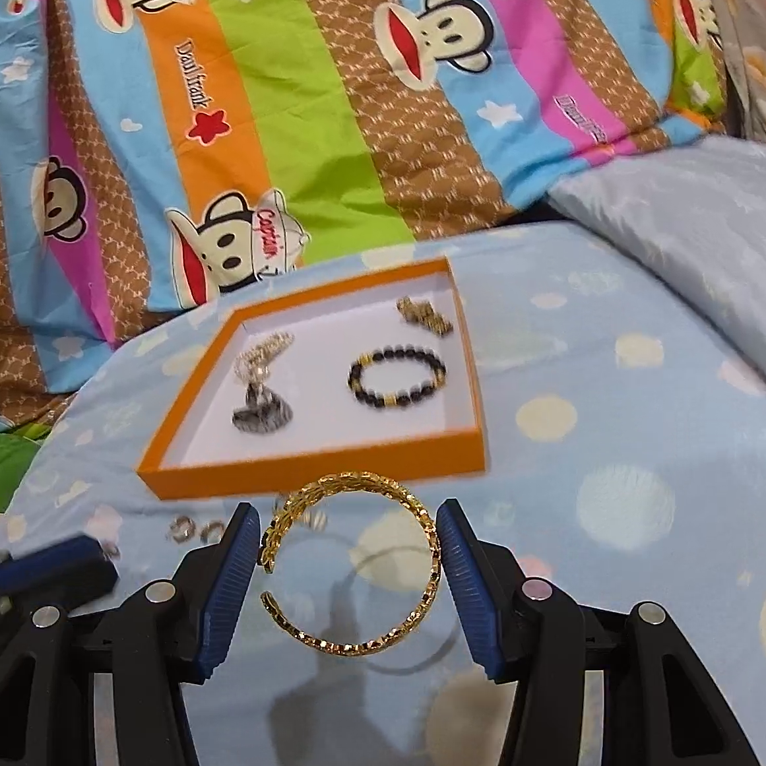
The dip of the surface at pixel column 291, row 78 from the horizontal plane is 68 degrees.
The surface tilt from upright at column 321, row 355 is 89 degrees.
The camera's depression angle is 37 degrees.
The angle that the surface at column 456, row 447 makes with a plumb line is 3 degrees.
